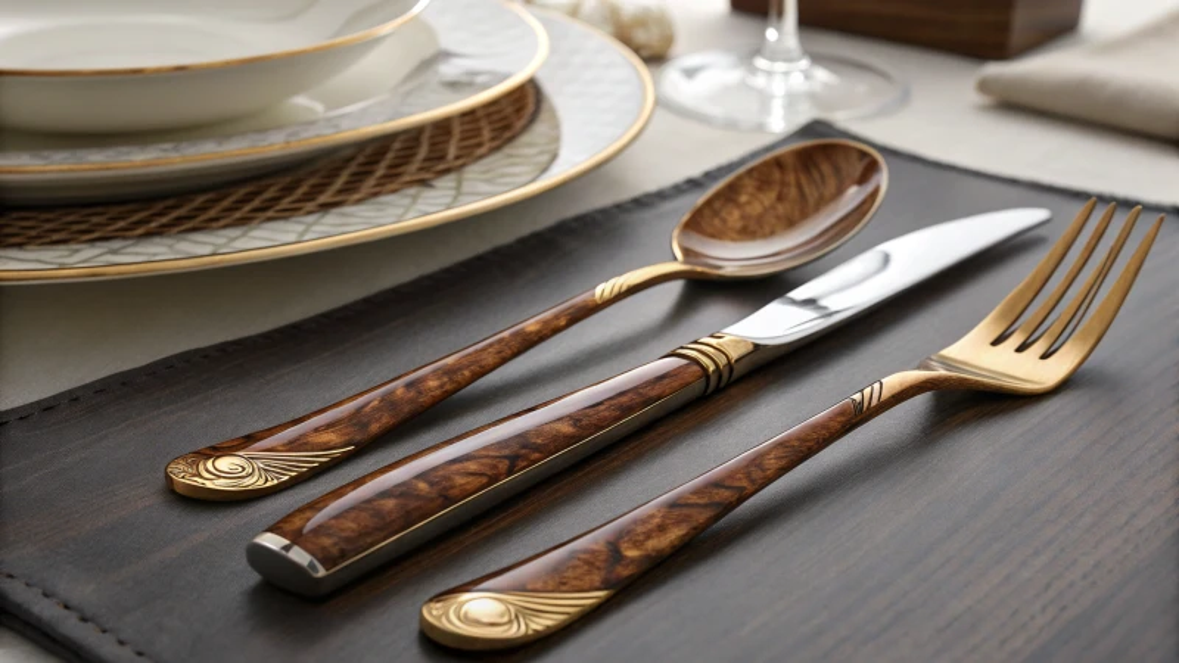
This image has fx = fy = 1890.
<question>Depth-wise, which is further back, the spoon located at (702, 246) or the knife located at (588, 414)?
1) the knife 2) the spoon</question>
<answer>2</answer>
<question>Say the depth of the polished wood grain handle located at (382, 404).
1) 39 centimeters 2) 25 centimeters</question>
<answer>1</answer>
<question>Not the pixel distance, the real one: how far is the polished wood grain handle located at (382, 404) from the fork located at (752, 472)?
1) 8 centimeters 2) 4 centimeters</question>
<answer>1</answer>
